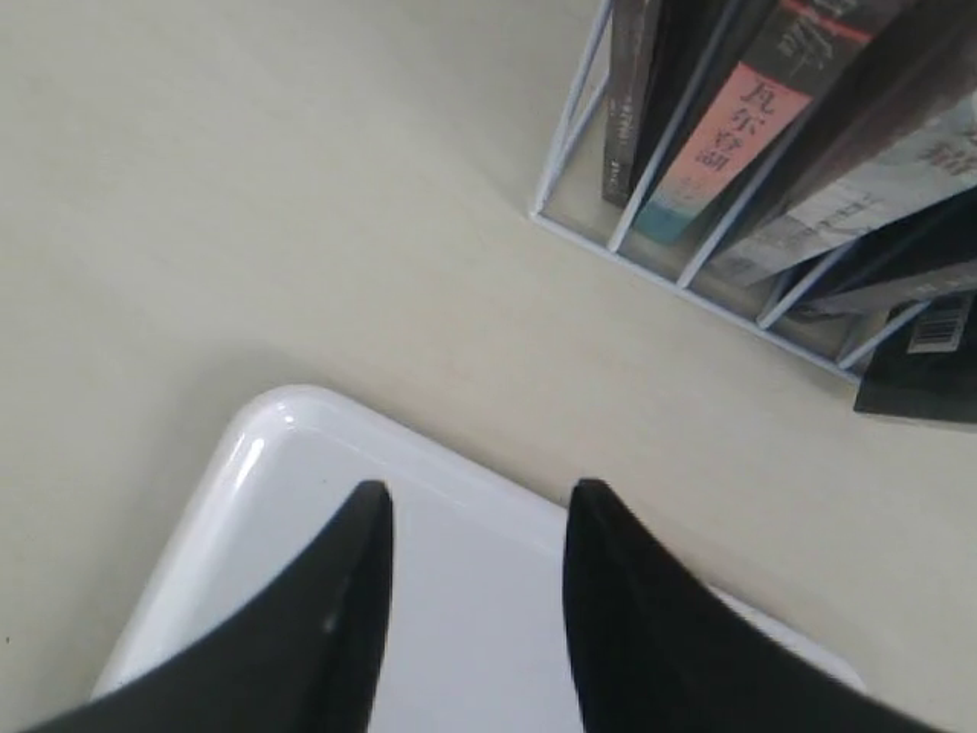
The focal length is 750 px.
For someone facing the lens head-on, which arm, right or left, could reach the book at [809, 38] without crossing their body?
Left.
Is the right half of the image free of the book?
No.
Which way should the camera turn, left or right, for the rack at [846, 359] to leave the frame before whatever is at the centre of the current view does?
Left.
